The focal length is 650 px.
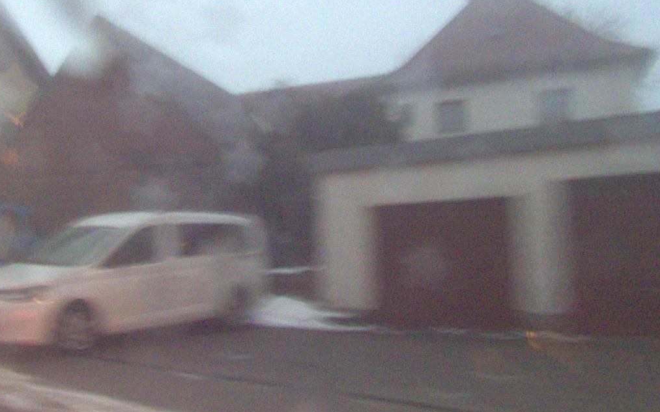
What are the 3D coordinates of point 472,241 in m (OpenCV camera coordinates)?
(2.09, 0.52, 10.46)

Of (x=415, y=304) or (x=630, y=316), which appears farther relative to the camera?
(x=415, y=304)

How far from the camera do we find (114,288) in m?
7.90

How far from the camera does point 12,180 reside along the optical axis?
20.5 m

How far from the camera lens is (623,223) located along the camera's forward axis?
9.56m

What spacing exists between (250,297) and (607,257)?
200 inches

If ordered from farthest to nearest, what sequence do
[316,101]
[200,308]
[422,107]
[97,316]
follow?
[422,107]
[316,101]
[200,308]
[97,316]

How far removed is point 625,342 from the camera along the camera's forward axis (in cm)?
919

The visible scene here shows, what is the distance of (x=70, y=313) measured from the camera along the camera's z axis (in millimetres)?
7260

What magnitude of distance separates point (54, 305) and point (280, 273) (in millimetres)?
5435

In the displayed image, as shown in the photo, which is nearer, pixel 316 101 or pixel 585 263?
pixel 585 263

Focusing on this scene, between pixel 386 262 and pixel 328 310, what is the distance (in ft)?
4.05

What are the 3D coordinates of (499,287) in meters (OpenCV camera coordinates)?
(2.43, 1.17, 10.23)

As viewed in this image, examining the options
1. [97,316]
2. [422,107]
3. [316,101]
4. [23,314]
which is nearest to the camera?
[23,314]

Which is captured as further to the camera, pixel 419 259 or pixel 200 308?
pixel 419 259

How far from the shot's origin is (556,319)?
962 cm

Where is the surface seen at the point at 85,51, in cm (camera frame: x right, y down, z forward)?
(-53, -33, 135)

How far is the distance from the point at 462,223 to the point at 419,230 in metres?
0.65

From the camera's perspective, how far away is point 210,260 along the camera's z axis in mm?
9437

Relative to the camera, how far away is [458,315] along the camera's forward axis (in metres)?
10.4

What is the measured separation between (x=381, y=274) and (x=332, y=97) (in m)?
6.39

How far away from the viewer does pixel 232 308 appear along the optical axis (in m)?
9.75

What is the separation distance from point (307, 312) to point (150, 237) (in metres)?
3.39
